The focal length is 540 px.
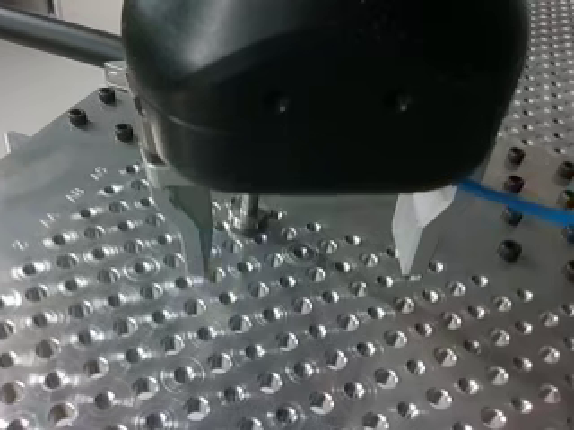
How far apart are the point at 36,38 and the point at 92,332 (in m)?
0.359

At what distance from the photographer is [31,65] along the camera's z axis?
1.739 meters

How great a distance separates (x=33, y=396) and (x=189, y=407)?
0.173ft

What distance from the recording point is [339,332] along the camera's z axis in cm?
22.3

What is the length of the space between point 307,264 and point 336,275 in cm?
1.4

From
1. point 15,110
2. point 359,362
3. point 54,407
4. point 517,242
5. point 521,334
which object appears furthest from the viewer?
point 15,110

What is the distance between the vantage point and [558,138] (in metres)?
0.365

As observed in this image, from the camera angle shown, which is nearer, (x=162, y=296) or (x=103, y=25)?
(x=162, y=296)

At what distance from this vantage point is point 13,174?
27.0cm

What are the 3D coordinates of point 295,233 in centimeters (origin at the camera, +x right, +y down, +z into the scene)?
(0.4, 0.9, 26.5)

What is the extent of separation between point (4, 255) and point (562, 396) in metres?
0.234

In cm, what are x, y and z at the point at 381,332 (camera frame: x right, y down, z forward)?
(3.9, 4.9, 22.6)

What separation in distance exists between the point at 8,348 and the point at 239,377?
85 mm

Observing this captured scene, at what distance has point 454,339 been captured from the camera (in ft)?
0.748

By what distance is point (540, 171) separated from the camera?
33.3 centimetres

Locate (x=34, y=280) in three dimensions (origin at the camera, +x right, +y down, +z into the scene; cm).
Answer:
(-10.4, 2.7, 22.0)

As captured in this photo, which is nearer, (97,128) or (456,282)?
(456,282)

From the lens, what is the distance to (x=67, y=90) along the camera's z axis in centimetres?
165.3

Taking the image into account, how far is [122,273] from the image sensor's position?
230mm

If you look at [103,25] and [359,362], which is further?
[103,25]

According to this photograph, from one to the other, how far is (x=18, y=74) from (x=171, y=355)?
69.43 inches

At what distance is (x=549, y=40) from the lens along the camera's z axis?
0.496 metres

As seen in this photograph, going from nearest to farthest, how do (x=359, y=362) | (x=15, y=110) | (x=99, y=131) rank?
(x=359, y=362)
(x=99, y=131)
(x=15, y=110)
